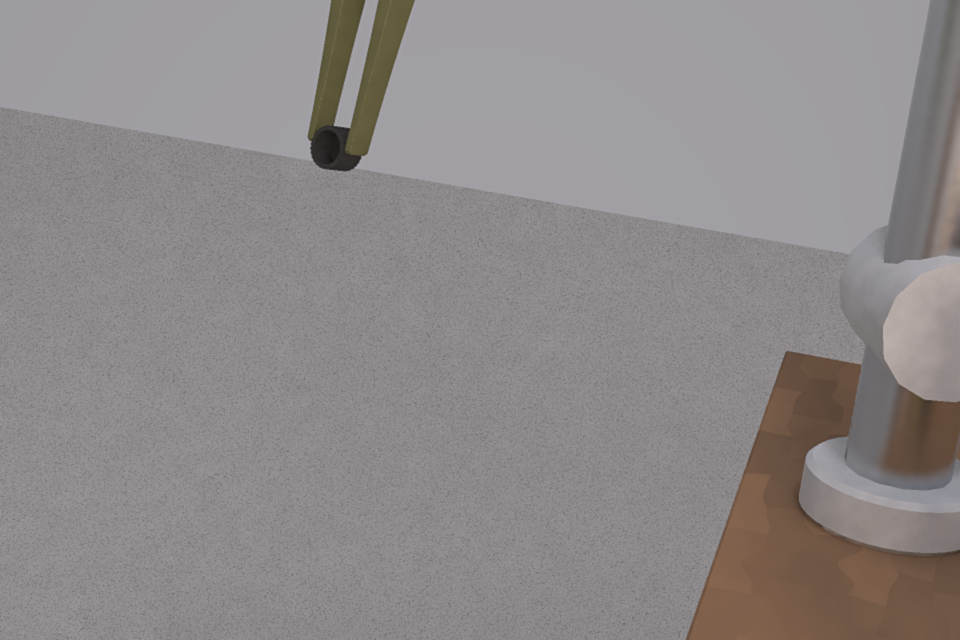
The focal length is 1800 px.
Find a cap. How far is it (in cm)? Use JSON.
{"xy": [332, 149], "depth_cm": 106.5}
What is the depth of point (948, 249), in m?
1.071
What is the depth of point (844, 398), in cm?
137.5
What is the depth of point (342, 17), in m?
1.044
